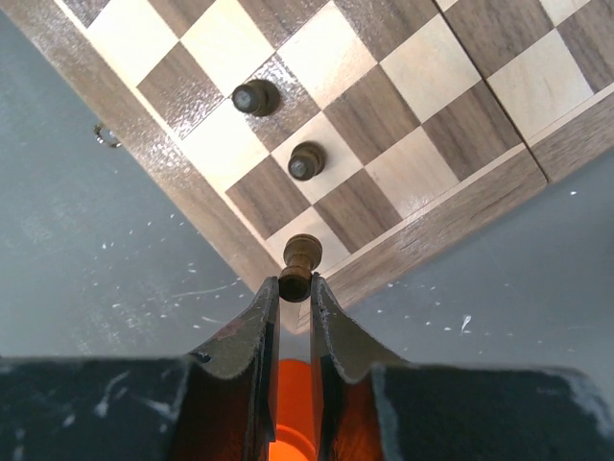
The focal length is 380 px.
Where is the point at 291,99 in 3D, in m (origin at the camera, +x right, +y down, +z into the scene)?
(-0.007, -0.058, 0.161)

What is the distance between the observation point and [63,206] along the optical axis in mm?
224

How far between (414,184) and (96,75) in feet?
0.501

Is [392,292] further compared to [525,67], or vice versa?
[392,292]

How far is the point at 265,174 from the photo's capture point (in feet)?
0.573

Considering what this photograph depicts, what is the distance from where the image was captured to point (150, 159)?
181 mm

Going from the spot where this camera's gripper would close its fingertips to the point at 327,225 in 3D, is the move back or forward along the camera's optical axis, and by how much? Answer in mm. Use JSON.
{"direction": "forward", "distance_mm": 30}

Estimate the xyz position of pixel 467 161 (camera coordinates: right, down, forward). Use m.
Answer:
(0.069, -0.031, 0.160)

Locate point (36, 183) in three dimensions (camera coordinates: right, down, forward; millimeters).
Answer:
(-161, -30, 221)

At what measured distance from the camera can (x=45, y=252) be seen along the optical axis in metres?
0.237

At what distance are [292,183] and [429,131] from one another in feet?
0.210

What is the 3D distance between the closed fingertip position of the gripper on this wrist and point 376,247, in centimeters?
5.0

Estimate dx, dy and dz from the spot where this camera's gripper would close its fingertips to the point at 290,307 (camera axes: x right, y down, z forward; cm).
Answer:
(-0.5, 1.9, 5.0)

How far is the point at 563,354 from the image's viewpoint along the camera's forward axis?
0.700 ft

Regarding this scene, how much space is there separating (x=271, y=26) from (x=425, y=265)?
140mm

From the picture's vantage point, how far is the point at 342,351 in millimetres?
79

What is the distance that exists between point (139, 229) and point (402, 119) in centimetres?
16.0

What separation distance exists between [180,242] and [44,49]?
113 mm

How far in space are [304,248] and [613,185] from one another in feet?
0.502

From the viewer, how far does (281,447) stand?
18.8cm

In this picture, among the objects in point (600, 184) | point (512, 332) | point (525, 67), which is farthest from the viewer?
point (512, 332)

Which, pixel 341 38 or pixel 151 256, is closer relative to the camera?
pixel 341 38

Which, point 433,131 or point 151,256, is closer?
point 433,131

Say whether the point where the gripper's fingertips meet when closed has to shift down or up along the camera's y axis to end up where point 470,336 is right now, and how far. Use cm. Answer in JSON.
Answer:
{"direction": "down", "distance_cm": 4.0}

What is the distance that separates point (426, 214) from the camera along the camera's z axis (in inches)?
6.72

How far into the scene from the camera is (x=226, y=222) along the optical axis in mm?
186

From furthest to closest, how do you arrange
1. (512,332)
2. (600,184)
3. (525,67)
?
(512,332), (600,184), (525,67)
